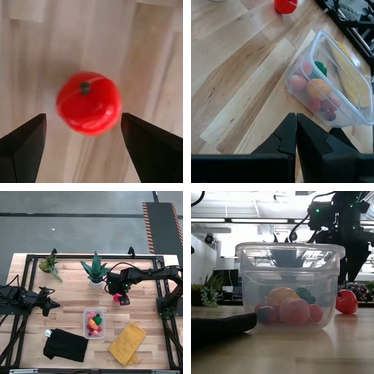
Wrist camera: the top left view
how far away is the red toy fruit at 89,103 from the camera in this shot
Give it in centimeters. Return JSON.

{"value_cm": 13.0}

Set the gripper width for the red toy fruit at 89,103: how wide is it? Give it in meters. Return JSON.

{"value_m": 0.053}

